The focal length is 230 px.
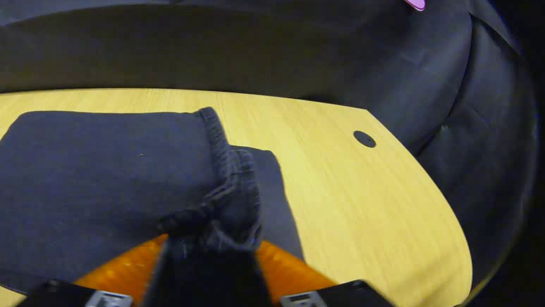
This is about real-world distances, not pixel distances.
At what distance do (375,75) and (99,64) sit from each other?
22.60 inches

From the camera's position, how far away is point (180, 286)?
0.271 feet

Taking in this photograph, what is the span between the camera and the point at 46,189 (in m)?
0.138

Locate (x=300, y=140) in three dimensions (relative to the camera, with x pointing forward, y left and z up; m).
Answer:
(0.361, -0.046, 0.023)

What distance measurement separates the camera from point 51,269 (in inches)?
3.53

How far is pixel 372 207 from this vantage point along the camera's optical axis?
302 millimetres

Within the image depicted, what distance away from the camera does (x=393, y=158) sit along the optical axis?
431 mm

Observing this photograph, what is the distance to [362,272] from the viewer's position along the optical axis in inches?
8.33

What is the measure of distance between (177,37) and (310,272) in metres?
0.367

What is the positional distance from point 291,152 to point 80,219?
0.284 meters

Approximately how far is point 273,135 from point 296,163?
0.065 metres

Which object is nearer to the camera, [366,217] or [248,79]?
[366,217]

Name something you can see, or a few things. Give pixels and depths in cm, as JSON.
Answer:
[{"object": "dark jeans", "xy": [80, 195], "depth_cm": 15.6}, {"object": "wooden table", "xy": [362, 202], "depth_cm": 30.2}]

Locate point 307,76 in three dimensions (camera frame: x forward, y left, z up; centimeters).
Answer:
(42.5, -7.6, 17.0)

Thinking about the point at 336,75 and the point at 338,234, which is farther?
the point at 336,75

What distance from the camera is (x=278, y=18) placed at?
0.306 m

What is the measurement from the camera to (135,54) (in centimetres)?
28.2

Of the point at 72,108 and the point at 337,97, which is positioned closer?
the point at 72,108
